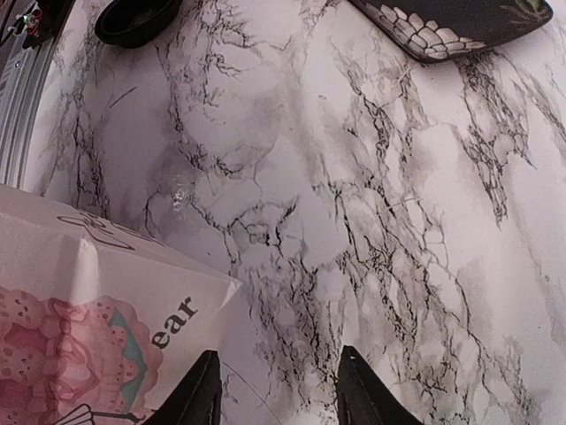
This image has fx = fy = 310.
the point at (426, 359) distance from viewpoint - 0.15 m
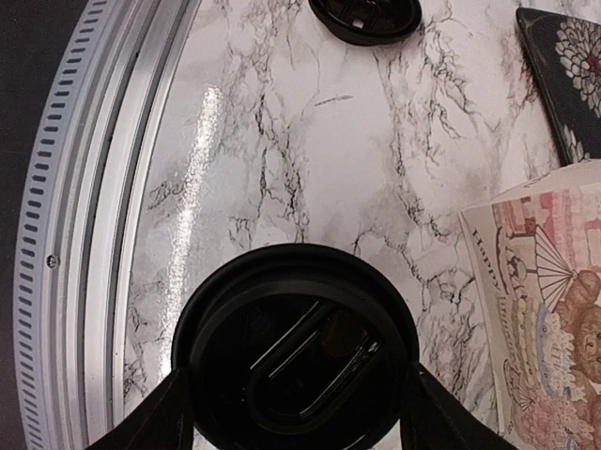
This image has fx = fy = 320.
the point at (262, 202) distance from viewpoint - 0.22 m
